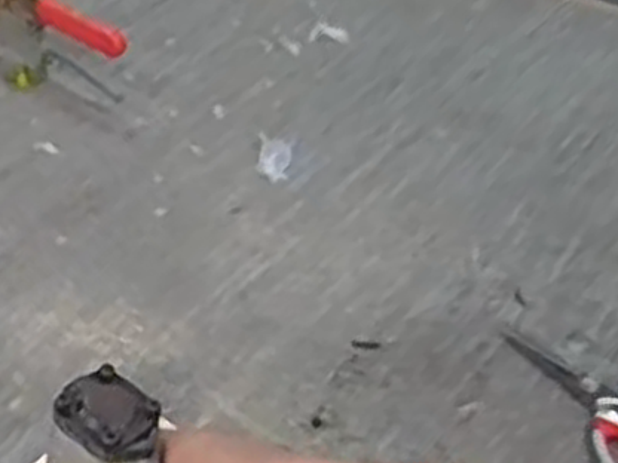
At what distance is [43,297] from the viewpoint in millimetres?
829

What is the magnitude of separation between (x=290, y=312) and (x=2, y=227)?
247 millimetres

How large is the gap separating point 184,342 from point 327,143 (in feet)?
0.92

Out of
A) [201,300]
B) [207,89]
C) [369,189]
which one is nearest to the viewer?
[201,300]

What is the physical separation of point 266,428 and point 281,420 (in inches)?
0.50

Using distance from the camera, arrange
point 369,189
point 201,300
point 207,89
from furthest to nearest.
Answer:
point 207,89 > point 369,189 > point 201,300

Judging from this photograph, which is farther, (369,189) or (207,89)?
(207,89)

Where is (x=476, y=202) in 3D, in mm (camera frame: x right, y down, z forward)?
(141, -26, 986)

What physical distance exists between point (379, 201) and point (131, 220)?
0.21 m

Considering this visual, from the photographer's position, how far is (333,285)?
2.868 feet

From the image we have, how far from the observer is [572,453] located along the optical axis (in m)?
0.74

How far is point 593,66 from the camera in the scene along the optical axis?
1113 millimetres

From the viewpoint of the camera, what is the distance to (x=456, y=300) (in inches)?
33.96

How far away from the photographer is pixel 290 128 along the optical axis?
3.362ft

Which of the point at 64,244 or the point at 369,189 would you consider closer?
the point at 64,244

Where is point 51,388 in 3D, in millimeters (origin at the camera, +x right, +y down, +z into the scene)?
(-176, 107, 755)

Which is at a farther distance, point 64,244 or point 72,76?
point 72,76

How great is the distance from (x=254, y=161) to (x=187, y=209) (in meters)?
0.10

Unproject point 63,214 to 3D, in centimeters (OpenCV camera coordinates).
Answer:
(-20.3, -1.4, 91.1)

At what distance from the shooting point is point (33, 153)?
38.50 inches

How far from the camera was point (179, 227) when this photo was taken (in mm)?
903

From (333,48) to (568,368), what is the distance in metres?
0.48

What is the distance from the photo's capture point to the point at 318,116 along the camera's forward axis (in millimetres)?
1049
